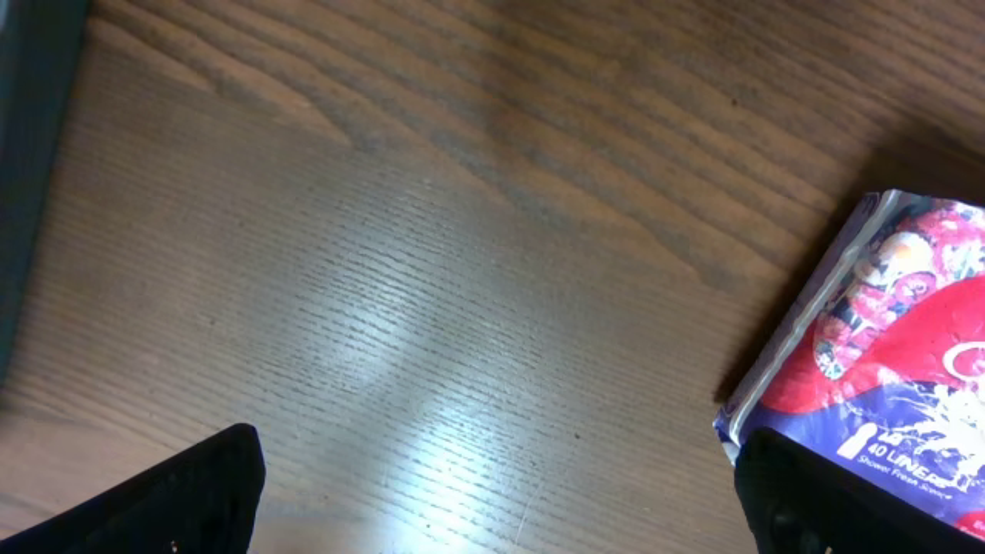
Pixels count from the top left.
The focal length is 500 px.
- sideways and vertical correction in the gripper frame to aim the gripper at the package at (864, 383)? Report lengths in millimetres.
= 132 to the right and 39 down
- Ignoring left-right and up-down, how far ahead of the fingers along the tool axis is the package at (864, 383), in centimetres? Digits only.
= 7.2
